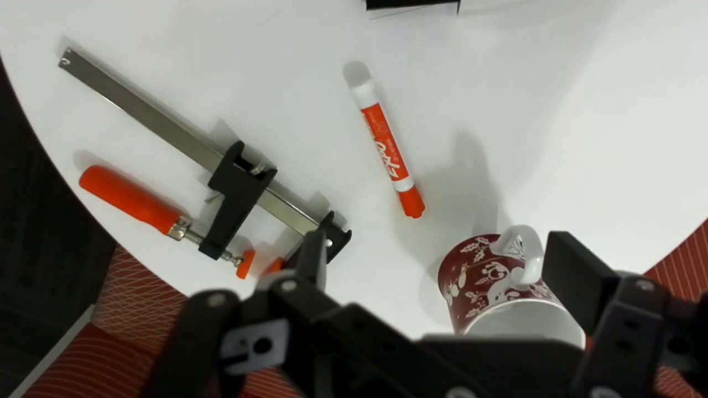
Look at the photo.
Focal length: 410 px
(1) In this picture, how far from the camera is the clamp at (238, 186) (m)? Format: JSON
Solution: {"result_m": 0.32}
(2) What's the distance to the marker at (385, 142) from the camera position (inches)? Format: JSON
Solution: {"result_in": 12}
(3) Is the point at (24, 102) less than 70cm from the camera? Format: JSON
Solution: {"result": true}
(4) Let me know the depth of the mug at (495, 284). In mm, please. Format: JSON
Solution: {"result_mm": 303}
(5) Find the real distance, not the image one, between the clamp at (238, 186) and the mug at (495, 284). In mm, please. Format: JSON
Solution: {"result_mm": 212}
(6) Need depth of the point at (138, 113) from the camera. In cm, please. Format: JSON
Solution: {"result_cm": 31}
